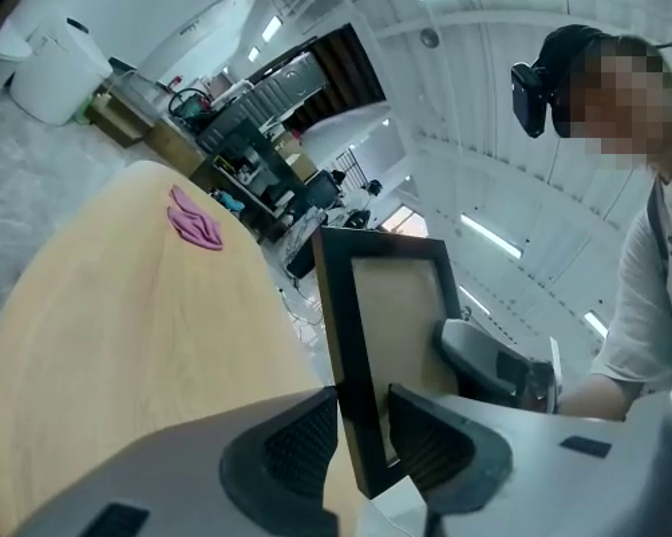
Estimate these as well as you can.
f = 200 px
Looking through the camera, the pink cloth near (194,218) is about 45.3 cm away.
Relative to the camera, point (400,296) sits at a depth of 12.0 cm.
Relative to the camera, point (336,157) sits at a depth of 278.7 cm.
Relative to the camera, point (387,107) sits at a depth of 275.0 cm.
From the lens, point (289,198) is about 273.3 cm away.
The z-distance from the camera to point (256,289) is 51.1 cm.
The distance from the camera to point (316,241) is 10.9 cm.
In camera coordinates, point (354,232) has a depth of 11.5 cm.
